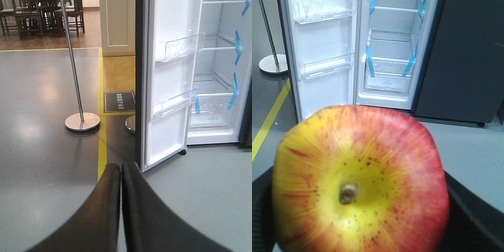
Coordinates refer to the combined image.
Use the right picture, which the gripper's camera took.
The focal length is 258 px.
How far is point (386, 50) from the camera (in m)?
1.77
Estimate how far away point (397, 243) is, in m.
0.08
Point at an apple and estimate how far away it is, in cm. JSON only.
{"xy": [359, 181], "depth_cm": 9.3}
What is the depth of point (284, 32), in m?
1.14
